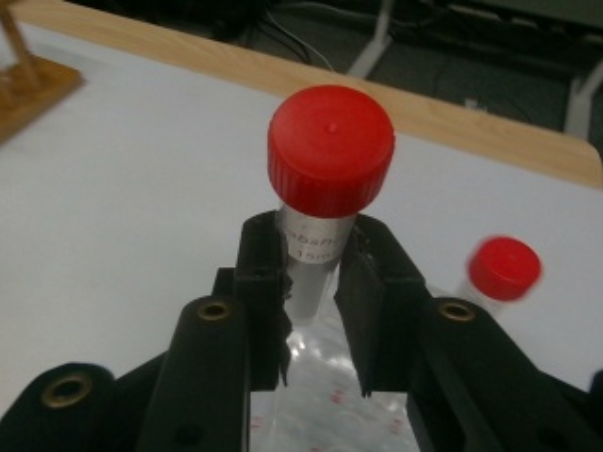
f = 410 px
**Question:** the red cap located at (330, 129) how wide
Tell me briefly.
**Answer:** About 2 cm, judging by the image.

